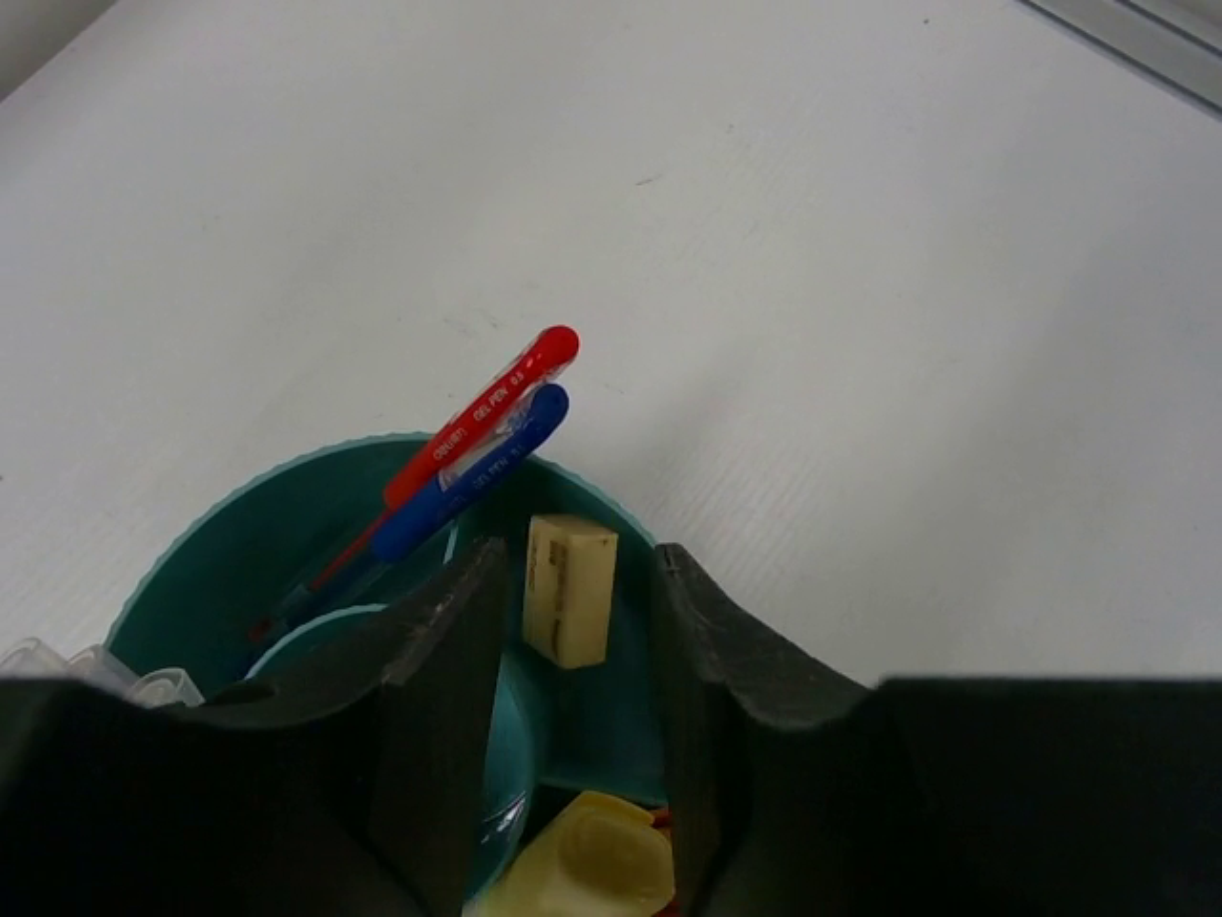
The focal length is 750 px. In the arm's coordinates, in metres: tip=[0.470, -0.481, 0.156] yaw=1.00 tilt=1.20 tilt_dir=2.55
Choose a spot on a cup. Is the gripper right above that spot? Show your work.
Cup: at (230, 543)
Where the gripper would land: (576, 555)
Error right in the image ~ -0.086 m
Error up in the image ~ 0.009 m
Image right, in the arm's axes = (cos(yaw), sin(yaw)) = (cos(1.00), sin(1.00)) = (0.540, 0.841)
Image up, in the arm's axes = (-sin(yaw), cos(yaw)) = (-0.841, 0.540)
Move = error right * image right + error up * image up = -0.086 * (0.540, 0.841) + 0.009 * (-0.841, 0.540) = (-0.054, -0.067) m
Target = tip + move = (0.470, -0.481) + (-0.054, -0.067) = (0.416, -0.548) m
Distance to move = sqrt((-0.054)**2 + (-0.067)**2) = 0.086 m
Lined up (within 0.02 m)? 0.086 >= 0.02, so no
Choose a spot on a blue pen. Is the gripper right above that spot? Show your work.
Blue pen: at (470, 486)
Where the gripper would land: (576, 555)
Error right in the image ~ -0.022 m
Error up in the image ~ 0.016 m
Image right, in the arm's axes = (cos(yaw), sin(yaw)) = (cos(1.00), sin(1.00)) = (0.540, 0.841)
Image up, in the arm's axes = (-sin(yaw), cos(yaw)) = (-0.841, 0.540)
Move = error right * image right + error up * image up = -0.022 * (0.540, 0.841) + 0.016 * (-0.841, 0.540) = (-0.025, -0.010) m
Target = tip + move = (0.470, -0.481) + (-0.025, -0.010) = (0.445, -0.491) m
Distance to move = sqrt((-0.025)**2 + (-0.010)**2) = 0.027 m
Lined up (within 0.02 m)? 0.027 >= 0.02, so no
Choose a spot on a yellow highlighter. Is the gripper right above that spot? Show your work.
Yellow highlighter: at (594, 862)
Where the gripper would land: (576, 555)
Error right in the image ~ 0.004 m
Error up in the image ~ -0.054 m
Image right, in the arm's axes = (cos(yaw), sin(yaw)) = (cos(1.00), sin(1.00)) = (0.540, 0.841)
Image up, in the arm's axes = (-sin(yaw), cos(yaw)) = (-0.841, 0.540)
Move = error right * image right + error up * image up = 0.004 * (0.540, 0.841) + (-0.054) * (-0.841, 0.540) = (0.048, -0.026) m
Target = tip + move = (0.470, -0.481) + (0.048, -0.026) = (0.518, -0.507) m
Distance to move = sqrt(0.048**2 + (-0.026)**2) = 0.055 m
Lined up (within 0.02 m)? 0.055 >= 0.02, so no
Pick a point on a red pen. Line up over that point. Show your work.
Red pen: at (476, 426)
Where the gripper would land: (576, 555)
Error right in the image ~ -0.021 m
Error up in the image ~ 0.027 m
Image right, in the arm's axes = (cos(yaw), sin(yaw)) = (cos(1.00), sin(1.00)) = (0.540, 0.841)
Image up, in the arm's axes = (-sin(yaw), cos(yaw)) = (-0.841, 0.540)
Move = error right * image right + error up * image up = -0.021 * (0.540, 0.841) + 0.027 * (-0.841, 0.540) = (-0.034, -0.003) m
Target = tip + move = (0.470, -0.481) + (-0.034, -0.003) = (0.436, -0.484) m
Distance to move = sqrt((-0.034)**2 + (-0.003)**2) = 0.034 m
Lined up before the move (within 0.02 m)? 0.034 >= 0.02, so no
